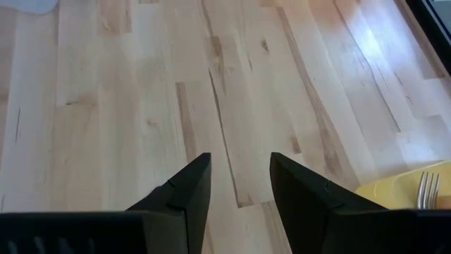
best vertical move in the frame to get closer to the yellow tray at pixel (x=390, y=191): down
Direction to move the gripper sideways, toward the fork at pixel (x=428, y=188): right.
The correct sideways move for the gripper to line up with the yellow tray at pixel (x=390, y=191) is to the right.
Gripper direction (vertical, image) to get away from the fork at pixel (x=428, y=188): up.
